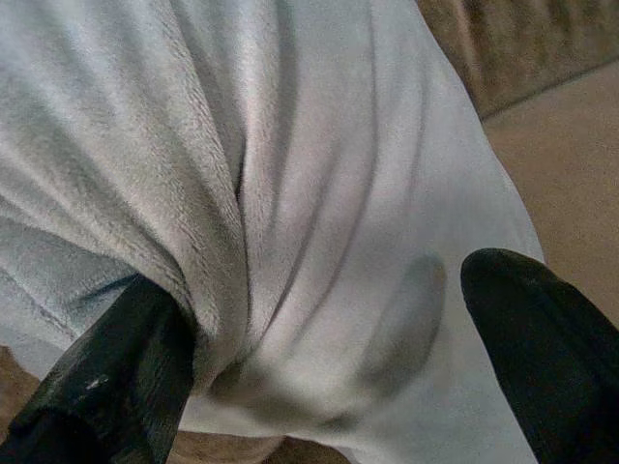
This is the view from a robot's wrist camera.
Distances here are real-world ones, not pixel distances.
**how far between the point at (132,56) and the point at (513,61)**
Approx. 15.2 in.

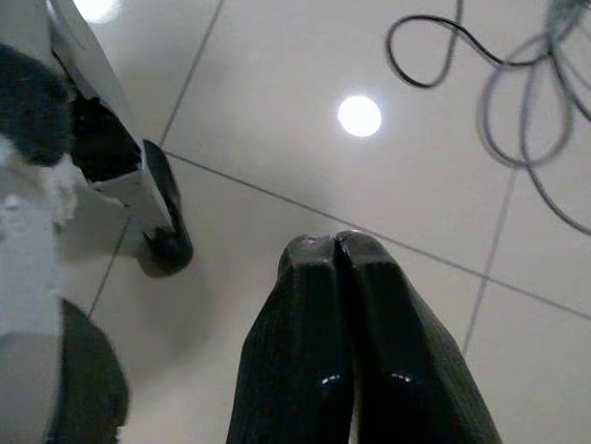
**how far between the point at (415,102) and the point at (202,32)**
Approx. 14.2 in.

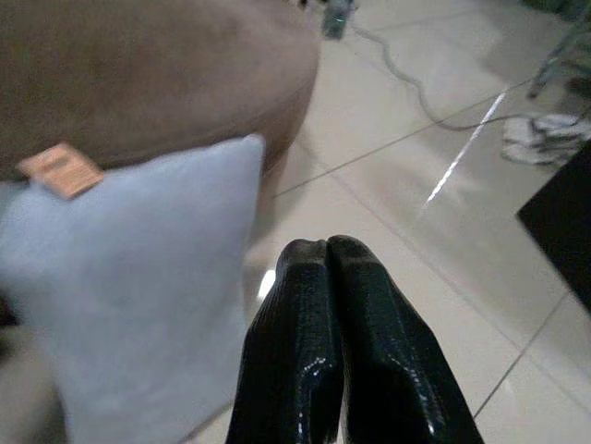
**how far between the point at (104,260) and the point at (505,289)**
Approx. 31.6 in.

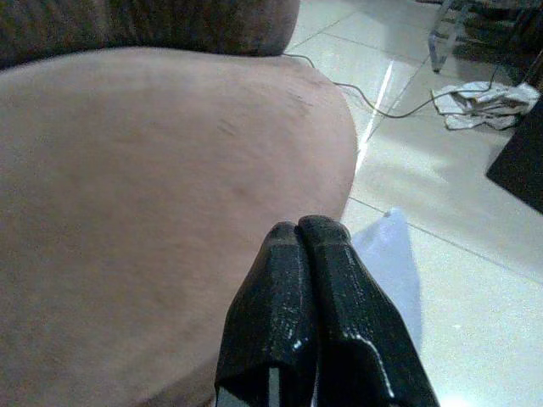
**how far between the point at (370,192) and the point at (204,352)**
Approx. 29.9 in.

